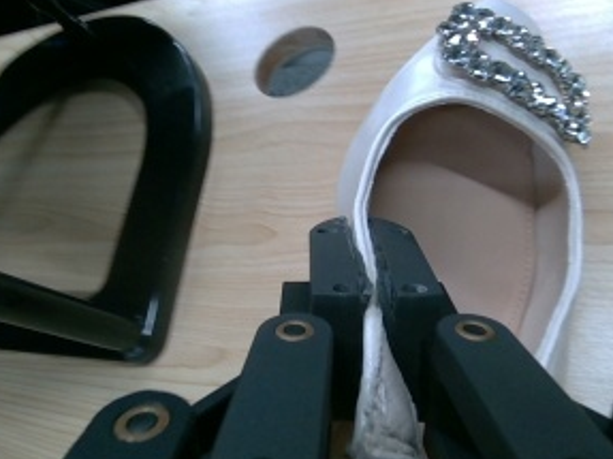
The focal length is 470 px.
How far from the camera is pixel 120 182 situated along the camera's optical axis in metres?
0.283

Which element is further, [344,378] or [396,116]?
[396,116]

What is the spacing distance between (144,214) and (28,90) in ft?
0.636

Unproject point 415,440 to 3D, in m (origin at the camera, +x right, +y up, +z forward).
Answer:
(0.019, -0.037, 0.080)

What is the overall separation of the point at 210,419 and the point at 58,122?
0.334 metres

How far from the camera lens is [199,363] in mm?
208

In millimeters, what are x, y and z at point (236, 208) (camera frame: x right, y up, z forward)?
(-35, 11, 236)

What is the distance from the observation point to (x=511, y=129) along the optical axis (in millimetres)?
149

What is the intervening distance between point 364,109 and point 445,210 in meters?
0.086

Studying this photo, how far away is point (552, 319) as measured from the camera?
5.17 inches

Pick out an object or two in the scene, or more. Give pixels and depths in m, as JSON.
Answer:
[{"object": "white sandal", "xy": [509, 191], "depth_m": 0.159}]

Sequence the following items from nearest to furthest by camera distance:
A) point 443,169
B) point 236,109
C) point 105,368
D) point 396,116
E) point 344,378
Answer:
point 344,378, point 396,116, point 443,169, point 105,368, point 236,109

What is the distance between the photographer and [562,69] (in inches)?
5.15

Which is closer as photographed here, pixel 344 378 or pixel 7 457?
pixel 344 378

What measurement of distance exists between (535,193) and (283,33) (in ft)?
0.596

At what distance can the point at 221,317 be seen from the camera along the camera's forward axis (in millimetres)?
214

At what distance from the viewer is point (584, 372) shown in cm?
14.7

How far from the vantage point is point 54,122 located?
1.116 feet
